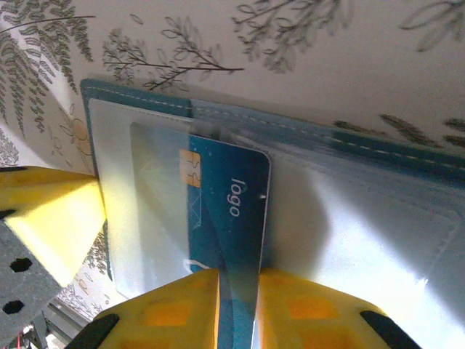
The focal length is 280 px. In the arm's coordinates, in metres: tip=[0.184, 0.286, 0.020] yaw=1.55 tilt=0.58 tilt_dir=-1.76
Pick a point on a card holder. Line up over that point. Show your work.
Card holder: at (365, 214)
Going straight down, the gripper lands at: (242, 277)
Error right in the picture ≈ 0.034 m
Error up in the picture ≈ 0.031 m
Picture right, in the arm's axes = (cos(yaw), sin(yaw)) = (cos(1.55), sin(1.55)) = (0.021, 1.000)
Picture up, in the arm's axes = (-sin(yaw), cos(yaw)) = (-1.000, 0.021)
Move = error right * picture right + error up * picture up = 0.034 * (0.021, 1.000) + 0.031 * (-1.000, 0.021) = (-0.030, 0.035) m
New position = tip + move = (0.184, 0.286) + (-0.030, 0.035) = (0.154, 0.321) m
Length of the move = sqrt((-0.030)^2 + 0.035^2) = 0.046 m
Lined up already (within 0.02 m)? 0.046 >= 0.02, so no
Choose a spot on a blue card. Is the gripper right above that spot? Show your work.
Blue card: at (223, 178)
Going straight down, the gripper lands at: (242, 277)
Error right in the picture ≈ -0.007 m
Error up in the picture ≈ 0.035 m
Picture right, in the arm's axes = (cos(yaw), sin(yaw)) = (cos(1.55), sin(1.55)) = (0.021, 1.000)
Picture up, in the arm's axes = (-sin(yaw), cos(yaw)) = (-1.000, 0.021)
Move = error right * picture right + error up * picture up = -0.007 * (0.021, 1.000) + 0.035 * (-1.000, 0.021) = (-0.035, -0.006) m
New position = tip + move = (0.184, 0.286) + (-0.035, -0.006) = (0.149, 0.280) m
Length of the move = sqrt((-0.035)^2 + (-0.006)^2) = 0.036 m
Lined up (within 0.02 m)? 0.036 >= 0.02, so no
